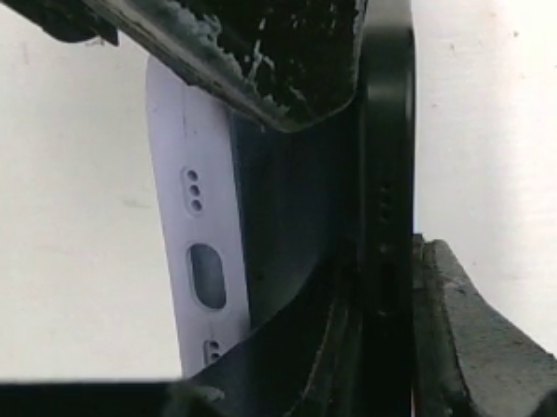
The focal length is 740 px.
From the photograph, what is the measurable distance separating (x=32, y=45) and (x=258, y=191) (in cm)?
28.4

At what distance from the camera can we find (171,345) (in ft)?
1.276

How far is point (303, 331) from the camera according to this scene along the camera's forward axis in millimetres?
97

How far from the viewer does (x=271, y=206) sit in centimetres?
11.0

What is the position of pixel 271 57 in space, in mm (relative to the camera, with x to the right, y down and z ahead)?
(-1, -18, 85)

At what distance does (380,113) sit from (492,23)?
0.788ft

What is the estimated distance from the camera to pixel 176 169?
0.105m

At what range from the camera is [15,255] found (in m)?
0.391

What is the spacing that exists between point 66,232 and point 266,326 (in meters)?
0.300

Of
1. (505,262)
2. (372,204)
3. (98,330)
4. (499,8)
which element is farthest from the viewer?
(98,330)

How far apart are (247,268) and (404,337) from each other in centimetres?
2.5

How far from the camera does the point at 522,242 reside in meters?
0.337

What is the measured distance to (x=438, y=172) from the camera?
33.6 centimetres

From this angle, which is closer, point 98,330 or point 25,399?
point 25,399

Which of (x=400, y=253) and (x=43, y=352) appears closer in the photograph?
(x=400, y=253)

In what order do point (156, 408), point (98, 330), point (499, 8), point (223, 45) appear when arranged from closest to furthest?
point (156, 408) → point (223, 45) → point (499, 8) → point (98, 330)

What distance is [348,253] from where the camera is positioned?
12.6 centimetres

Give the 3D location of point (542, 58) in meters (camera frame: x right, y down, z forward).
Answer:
(0.118, -0.067, 0.311)

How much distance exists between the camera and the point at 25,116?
14.50 inches

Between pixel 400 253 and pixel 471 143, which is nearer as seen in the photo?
pixel 400 253

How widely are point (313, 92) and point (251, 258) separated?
0.028 m

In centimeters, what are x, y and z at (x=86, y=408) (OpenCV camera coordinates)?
(-0.9, 0.9, 3.6)
